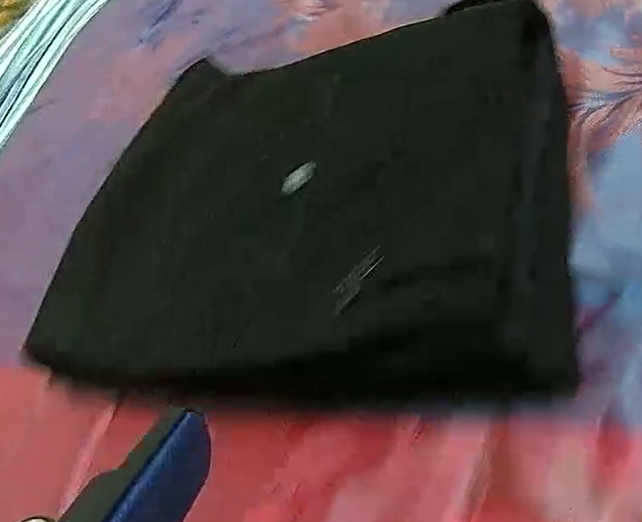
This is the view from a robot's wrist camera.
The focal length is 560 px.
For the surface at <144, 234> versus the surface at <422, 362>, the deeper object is the surface at <144, 234>.
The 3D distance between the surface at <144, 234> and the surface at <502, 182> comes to 8.4 inches.
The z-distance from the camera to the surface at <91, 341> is 11.0 inches.
